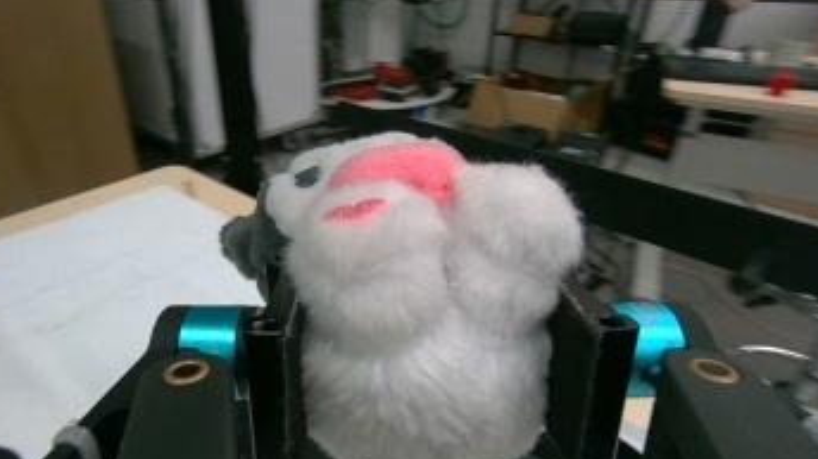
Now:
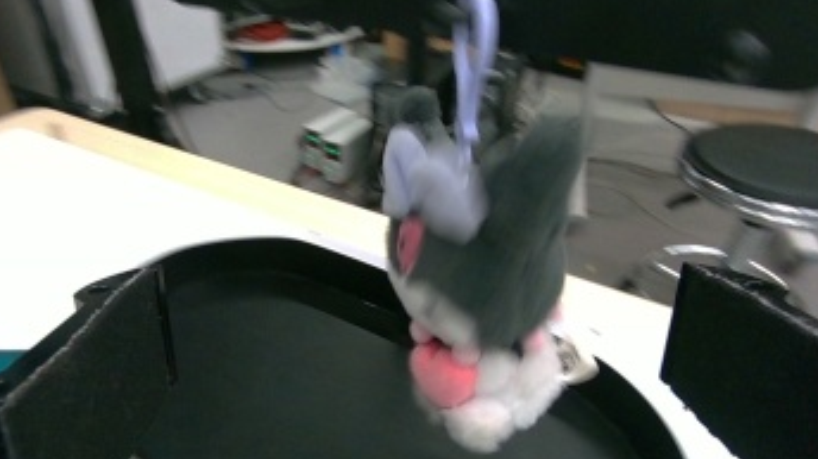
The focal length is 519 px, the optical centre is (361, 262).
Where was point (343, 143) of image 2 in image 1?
hidden
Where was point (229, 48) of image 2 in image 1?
[323, 104]
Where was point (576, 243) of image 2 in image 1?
hidden
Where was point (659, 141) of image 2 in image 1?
hidden
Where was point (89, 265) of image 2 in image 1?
hidden
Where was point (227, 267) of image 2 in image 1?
hidden
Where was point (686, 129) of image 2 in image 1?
hidden
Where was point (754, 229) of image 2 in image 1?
out of view
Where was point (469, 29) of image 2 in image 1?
moved
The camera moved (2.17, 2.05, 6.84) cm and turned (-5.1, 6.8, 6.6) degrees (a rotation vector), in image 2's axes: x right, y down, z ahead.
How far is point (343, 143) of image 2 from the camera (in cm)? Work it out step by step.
Same point in image 1: hidden, so can't triangulate
Estimated depth ≈ 166.3 cm
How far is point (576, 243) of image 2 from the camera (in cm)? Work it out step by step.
Same point in image 1: hidden, so can't triangulate
Estimated depth ≈ 146.9 cm
